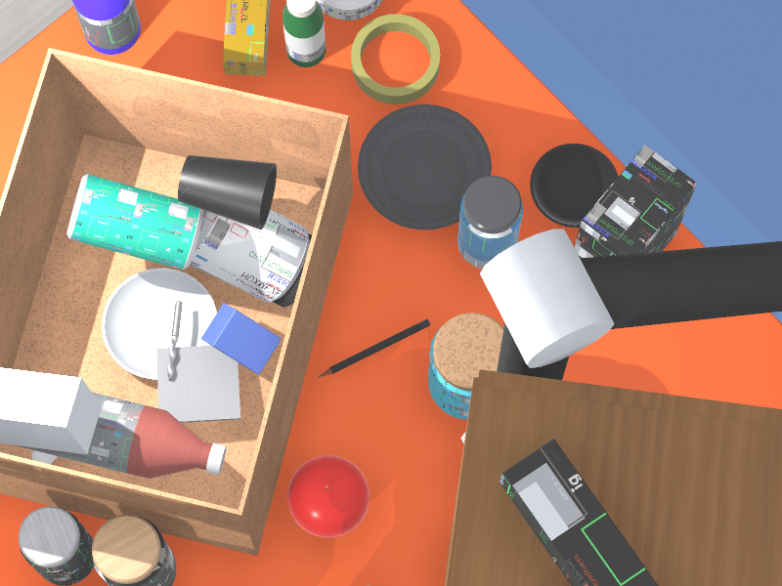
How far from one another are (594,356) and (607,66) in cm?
99.2

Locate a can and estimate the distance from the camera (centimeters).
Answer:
(135, 222), 196.9 centimeters

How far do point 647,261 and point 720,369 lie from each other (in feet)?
2.13

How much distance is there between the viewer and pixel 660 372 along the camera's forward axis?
2119 mm

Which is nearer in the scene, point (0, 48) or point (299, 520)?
point (299, 520)

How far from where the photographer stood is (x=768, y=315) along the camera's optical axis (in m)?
2.14

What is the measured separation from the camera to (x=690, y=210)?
295.9 centimetres

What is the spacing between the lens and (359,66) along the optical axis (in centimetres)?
219.3

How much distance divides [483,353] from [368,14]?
0.45 metres

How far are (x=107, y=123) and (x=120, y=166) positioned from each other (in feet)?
0.19

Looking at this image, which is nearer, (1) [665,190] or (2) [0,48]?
(1) [665,190]

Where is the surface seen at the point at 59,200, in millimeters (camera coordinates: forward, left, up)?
(2152, 349, 97)

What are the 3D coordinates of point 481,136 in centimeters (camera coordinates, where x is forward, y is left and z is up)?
(217.4, -9.6, 16.7)

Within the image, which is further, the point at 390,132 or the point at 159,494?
the point at 390,132

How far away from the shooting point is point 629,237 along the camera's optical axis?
199.1 centimetres

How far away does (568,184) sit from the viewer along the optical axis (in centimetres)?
217.5

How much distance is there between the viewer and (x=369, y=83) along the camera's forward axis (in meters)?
2.19

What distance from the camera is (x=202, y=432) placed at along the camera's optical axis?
2098 mm
